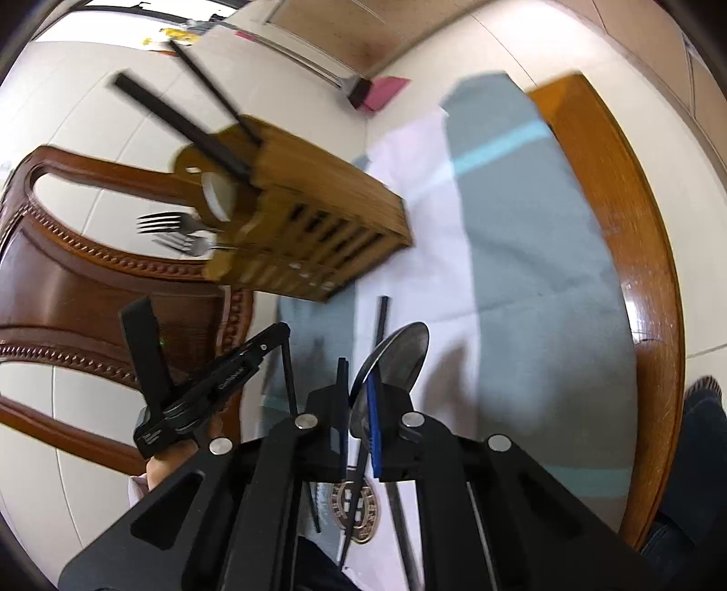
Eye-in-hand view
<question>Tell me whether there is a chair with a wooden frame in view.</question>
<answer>Yes, there is a chair with a wooden frame on the left.</answer>
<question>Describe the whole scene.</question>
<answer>A black gripper reaches over a wooden-edged table covered with a grey and white cloth. A wooden holder with forks and dark-handled utensils stands on the table, and a spoon is visible by the gripper's fingers. A brown studded chair and a pale tiled floor are around the table, and another black device is held by a hand on the left.</answer>
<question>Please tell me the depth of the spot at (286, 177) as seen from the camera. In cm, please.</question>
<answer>In camera coordinates, the spot at (286, 177) has a depth of 15.7cm.</answer>
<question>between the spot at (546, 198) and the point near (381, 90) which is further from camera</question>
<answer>Between the spot at (546, 198) and the point near (381, 90), the one lying at greater depth is the point near (381, 90).</answer>
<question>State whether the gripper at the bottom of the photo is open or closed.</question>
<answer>Partly open, with a narrow gap</answer>
